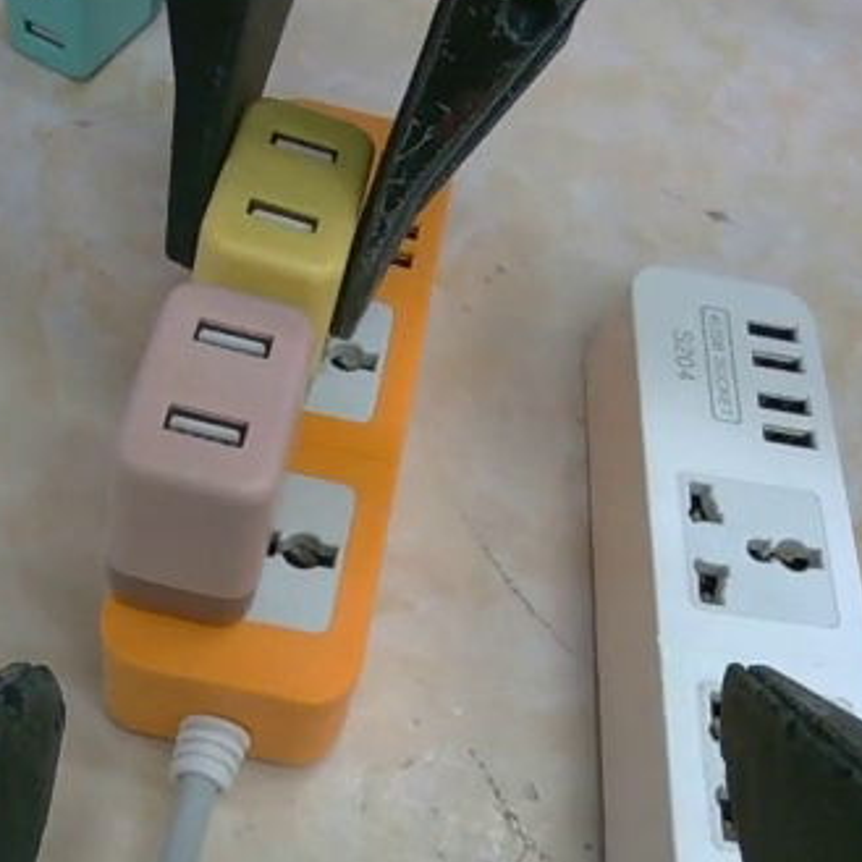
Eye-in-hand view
**Which horizontal direction does the orange socket strip located at 263,677 take toward the white plastic power strip located at 724,562 in this image, right or left?**
right

**Is the pinkish-brown USB plug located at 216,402 more than 35 millimetres wide from edge to edge?**
no

**In the photo, does the pinkish-brown USB plug lie right or left of the white plastic power strip located at 724,562?**
left

**Which way in the image, up or down, should the robot move the pinkish-brown USB plug to put it at the white plastic power strip located at 724,562?**
down

**Toward the orange socket strip located at 263,677 in the image: is the pinkish-brown USB plug moved up or down?**
down

